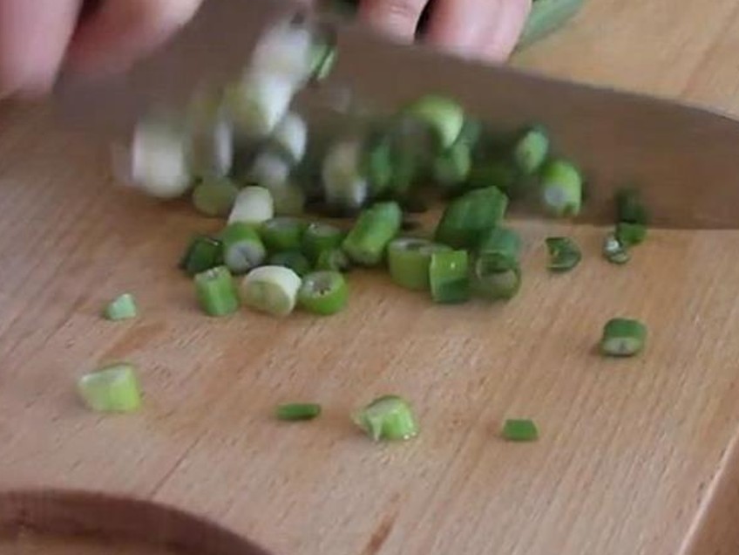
Tell me the actual length of the sliced green onion piece seen at [161, 158].
20 millimetres
Judging by the image, how wide do you think the sliced green onion piece seen at [161, 158] is?
14 millimetres
Estimate the distance from the camera to the sliced green onion piece seen at [161, 158].
[A] 656 millimetres
[B] 1286 millimetres
[C] 335 millimetres
[D] 171 millimetres
A
